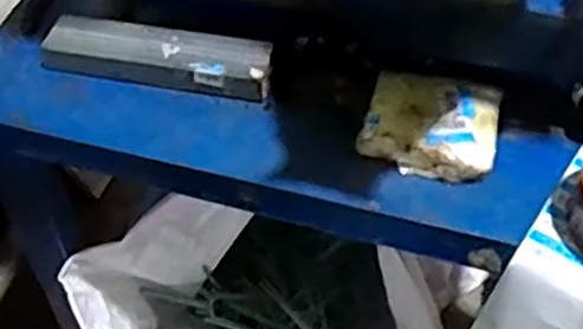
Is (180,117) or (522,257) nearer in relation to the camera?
(522,257)

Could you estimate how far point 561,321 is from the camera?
21.69 inches

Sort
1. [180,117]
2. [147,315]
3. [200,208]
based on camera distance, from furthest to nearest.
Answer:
[147,315] > [200,208] > [180,117]

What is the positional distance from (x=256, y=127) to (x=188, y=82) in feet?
0.23

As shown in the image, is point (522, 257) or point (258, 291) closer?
point (522, 257)

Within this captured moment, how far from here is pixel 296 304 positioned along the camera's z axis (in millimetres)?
1018

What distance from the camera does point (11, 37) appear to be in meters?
0.69

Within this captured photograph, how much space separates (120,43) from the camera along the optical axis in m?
0.66

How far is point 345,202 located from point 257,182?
6.8cm

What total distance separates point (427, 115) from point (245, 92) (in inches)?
5.87

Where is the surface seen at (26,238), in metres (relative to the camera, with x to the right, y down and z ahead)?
(-0.498, 0.139, 1.399)

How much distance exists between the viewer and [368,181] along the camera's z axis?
1.950 ft

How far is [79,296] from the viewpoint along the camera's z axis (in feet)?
2.78

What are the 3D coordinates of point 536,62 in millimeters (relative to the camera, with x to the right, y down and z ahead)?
(179, -76, 577)

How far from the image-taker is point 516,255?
0.56m

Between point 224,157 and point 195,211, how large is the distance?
264 millimetres

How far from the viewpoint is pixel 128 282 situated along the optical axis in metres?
0.95

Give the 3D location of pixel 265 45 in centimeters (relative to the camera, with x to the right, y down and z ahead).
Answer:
(-2.3, -10.1, 64.3)

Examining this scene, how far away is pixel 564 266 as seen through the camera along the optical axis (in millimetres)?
556

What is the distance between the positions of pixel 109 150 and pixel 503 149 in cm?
31.5

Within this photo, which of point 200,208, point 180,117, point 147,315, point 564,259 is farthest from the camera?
point 147,315

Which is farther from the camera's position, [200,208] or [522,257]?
[200,208]

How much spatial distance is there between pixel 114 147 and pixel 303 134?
0.16 metres
